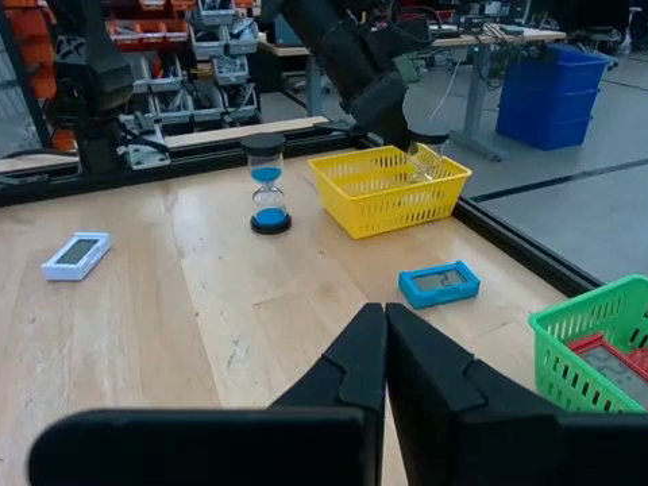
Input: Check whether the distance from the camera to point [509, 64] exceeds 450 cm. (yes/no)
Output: No.
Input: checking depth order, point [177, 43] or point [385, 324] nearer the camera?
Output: Point [385, 324].
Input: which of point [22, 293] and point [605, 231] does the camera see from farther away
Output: Point [605, 231].
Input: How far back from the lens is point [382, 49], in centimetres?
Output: 43.6 cm.
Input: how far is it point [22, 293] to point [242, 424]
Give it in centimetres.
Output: 45.2 cm.
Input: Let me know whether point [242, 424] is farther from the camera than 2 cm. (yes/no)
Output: Yes.
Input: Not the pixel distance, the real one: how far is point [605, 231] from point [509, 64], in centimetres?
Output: 141.2 cm.
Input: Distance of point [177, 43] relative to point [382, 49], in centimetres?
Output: 179.6 cm.
